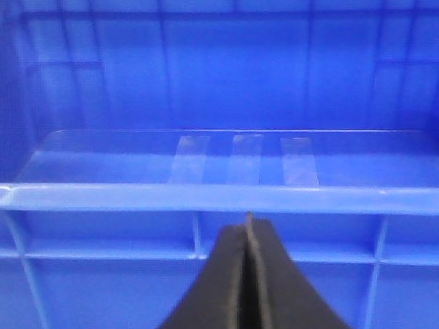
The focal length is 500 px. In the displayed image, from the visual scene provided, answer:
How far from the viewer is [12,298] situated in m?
0.22

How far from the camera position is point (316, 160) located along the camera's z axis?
0.47 metres

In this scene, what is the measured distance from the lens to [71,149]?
1.663 feet

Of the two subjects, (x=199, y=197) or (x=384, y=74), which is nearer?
(x=199, y=197)

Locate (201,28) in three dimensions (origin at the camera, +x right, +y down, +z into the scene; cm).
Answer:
(-1.7, -12.7, 46.1)

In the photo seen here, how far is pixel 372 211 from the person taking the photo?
17.6 centimetres

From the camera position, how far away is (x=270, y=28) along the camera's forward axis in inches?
17.94

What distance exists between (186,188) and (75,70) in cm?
35.1

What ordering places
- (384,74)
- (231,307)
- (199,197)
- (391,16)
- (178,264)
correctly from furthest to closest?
(384,74) → (391,16) → (178,264) → (199,197) → (231,307)

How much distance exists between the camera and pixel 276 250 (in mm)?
99

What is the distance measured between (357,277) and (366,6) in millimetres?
310

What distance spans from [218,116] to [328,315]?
44.1 centimetres

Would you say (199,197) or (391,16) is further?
(391,16)

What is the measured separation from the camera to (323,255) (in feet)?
0.64

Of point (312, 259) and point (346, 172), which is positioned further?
point (346, 172)

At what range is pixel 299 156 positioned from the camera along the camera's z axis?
48.2 centimetres

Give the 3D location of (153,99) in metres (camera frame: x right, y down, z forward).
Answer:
(-0.067, -0.066, 0.508)

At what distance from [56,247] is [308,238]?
0.10 meters

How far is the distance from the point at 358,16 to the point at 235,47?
0.382 ft

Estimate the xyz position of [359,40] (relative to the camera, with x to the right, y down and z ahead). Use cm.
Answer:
(13.0, -11.6, 45.6)

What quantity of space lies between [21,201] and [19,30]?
1.077 ft

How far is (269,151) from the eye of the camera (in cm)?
48.9

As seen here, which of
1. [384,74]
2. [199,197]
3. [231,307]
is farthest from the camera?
[384,74]
